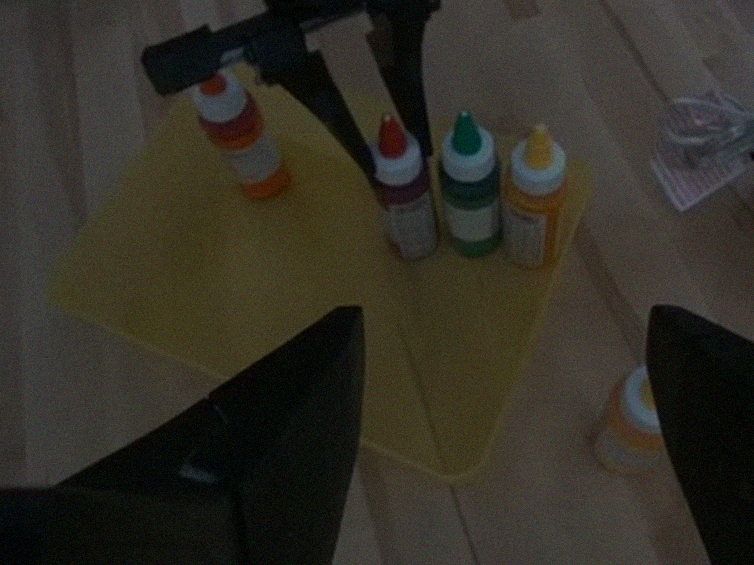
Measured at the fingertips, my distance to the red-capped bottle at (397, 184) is 10.3 in.
